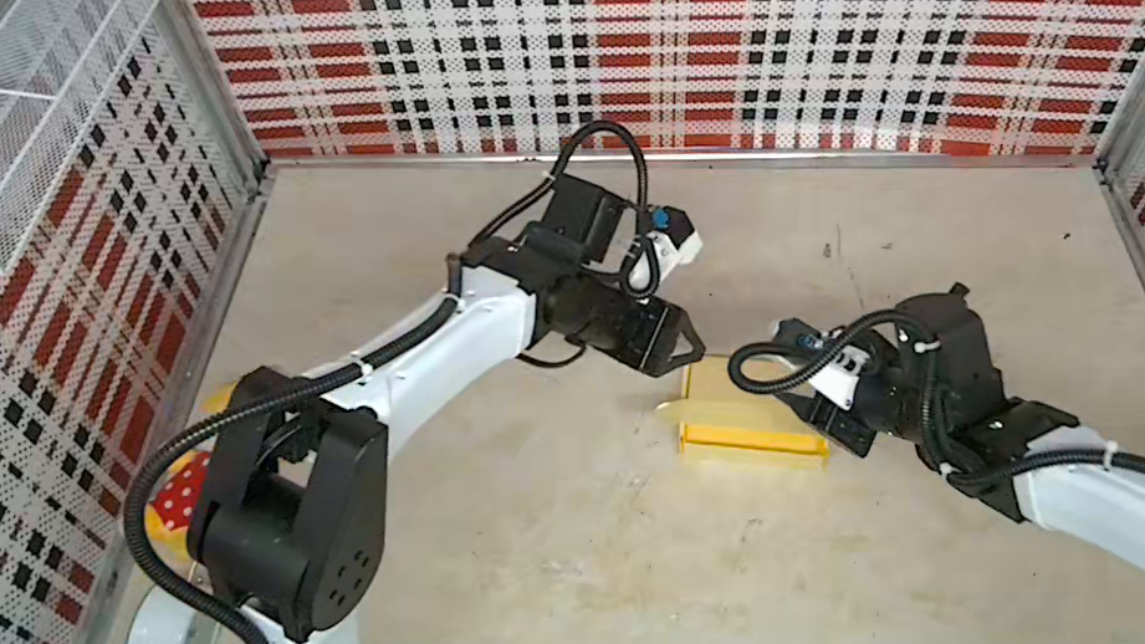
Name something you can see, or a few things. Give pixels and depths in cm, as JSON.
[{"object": "white wire mesh basket", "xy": [37, 77], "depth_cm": 78.1}]
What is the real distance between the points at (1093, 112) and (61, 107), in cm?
117.1
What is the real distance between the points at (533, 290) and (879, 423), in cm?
31.7
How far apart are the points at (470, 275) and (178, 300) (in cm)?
63.5
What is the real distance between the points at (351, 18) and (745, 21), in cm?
48.1
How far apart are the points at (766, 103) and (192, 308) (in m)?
0.787
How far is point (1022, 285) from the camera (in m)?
1.094
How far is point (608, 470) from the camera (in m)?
0.953
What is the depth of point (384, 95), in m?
1.206
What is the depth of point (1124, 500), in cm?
54.8
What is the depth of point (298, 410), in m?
0.521
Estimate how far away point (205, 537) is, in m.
0.509
